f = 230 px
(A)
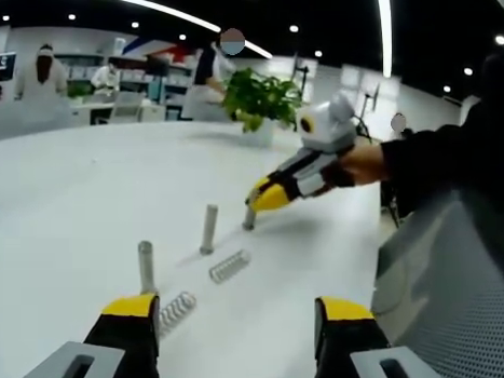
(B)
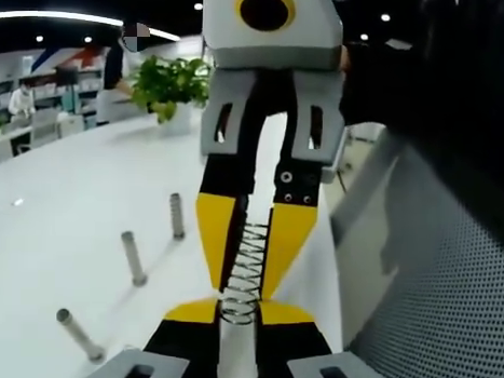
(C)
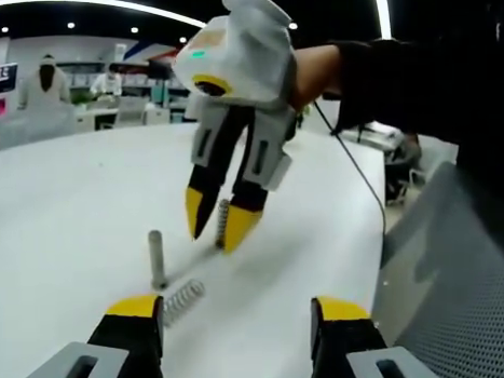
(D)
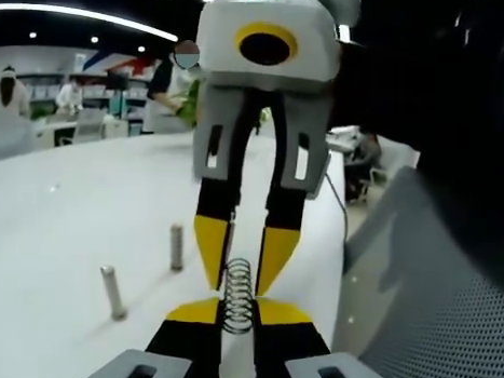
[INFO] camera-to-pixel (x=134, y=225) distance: 12.8 inches
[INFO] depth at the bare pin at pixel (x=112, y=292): 5.8 inches
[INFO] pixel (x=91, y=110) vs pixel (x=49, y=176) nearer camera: pixel (x=49, y=176)
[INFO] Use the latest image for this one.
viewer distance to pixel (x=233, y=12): 2.9 inches
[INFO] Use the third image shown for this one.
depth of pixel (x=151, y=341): 2.6 inches
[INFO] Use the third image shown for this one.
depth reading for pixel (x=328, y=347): 2.6 inches
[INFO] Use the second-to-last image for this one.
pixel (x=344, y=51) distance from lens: 7.4 inches
